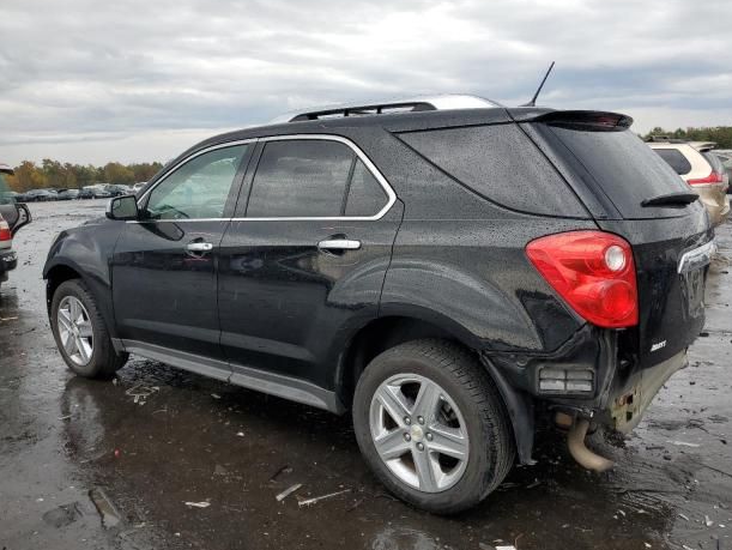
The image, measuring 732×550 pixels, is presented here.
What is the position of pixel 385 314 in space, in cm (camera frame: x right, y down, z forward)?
(9, 18, 304)

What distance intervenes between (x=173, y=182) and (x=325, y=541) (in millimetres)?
2586

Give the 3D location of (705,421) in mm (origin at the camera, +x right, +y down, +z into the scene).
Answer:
(2063, 889, 4047)

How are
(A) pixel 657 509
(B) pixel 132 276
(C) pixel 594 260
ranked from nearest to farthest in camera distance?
1. (C) pixel 594 260
2. (A) pixel 657 509
3. (B) pixel 132 276

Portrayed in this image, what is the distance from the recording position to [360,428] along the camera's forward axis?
3208 millimetres

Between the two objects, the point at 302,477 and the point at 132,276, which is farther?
the point at 132,276

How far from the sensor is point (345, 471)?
11.5 ft

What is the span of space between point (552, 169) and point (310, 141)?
138 cm

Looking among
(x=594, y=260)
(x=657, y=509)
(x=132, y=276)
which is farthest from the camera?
(x=132, y=276)

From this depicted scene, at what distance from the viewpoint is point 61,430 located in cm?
409

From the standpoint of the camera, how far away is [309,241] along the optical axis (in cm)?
338

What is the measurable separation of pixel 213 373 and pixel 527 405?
2.02m

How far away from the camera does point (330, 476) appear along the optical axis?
345cm

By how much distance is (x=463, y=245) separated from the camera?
2.86 metres

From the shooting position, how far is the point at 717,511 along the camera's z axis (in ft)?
9.92

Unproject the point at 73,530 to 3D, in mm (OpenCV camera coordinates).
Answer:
(-1302, 1136, 2957)

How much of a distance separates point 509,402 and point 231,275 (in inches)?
69.1

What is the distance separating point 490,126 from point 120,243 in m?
2.80

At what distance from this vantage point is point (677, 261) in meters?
2.90

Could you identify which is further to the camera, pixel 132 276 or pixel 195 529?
pixel 132 276

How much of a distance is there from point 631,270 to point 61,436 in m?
3.35

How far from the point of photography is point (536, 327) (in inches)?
105

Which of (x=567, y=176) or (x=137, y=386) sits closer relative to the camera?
(x=567, y=176)
